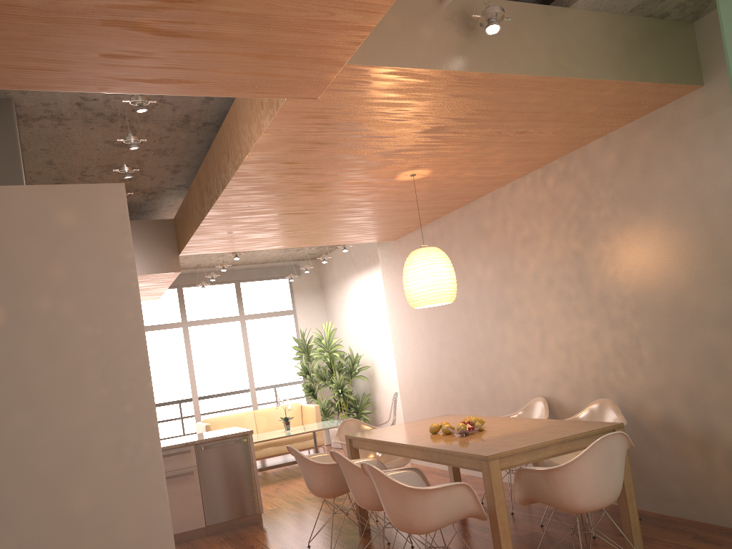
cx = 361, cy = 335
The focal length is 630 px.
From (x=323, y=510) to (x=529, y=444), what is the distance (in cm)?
311

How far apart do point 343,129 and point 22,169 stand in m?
2.06

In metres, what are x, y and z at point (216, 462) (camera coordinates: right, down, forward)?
(-1.37, 1.20, 5.97)

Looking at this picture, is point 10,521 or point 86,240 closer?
point 10,521

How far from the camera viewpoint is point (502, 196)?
5.78m

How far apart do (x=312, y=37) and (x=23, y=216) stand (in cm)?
125

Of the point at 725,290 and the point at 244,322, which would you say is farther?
the point at 244,322

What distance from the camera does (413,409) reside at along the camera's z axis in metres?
7.84

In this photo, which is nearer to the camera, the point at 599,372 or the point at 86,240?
the point at 86,240

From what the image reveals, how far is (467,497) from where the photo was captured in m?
3.50

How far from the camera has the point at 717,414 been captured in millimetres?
4083

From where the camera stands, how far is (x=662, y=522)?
4.39 m

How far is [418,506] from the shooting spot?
11.3ft

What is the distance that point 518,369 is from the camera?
5871 mm

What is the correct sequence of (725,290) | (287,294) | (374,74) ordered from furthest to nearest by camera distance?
(287,294)
(725,290)
(374,74)

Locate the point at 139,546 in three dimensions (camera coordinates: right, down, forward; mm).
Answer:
(-847, 804, 2408)

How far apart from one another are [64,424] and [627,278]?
3863 mm

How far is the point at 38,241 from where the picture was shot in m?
2.36

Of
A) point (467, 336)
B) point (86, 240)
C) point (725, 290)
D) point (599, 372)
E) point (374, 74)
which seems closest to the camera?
point (86, 240)

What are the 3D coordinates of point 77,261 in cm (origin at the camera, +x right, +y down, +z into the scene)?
(-108, -28, 241)

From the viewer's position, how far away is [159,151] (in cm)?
527

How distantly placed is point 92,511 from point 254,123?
7.78 ft

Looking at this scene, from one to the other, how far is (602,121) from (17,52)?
11.8ft
